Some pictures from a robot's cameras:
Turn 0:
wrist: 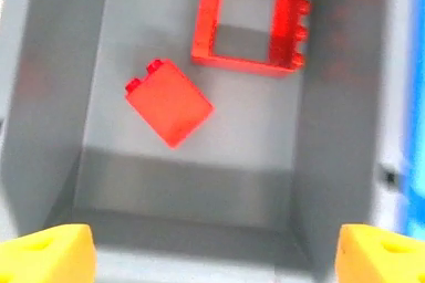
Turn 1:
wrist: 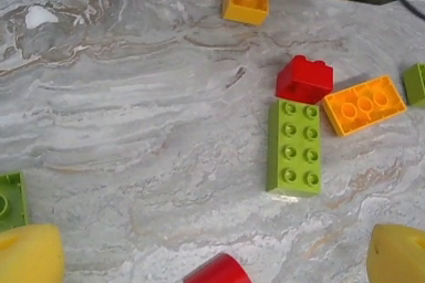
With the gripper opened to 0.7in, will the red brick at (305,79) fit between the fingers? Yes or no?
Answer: no
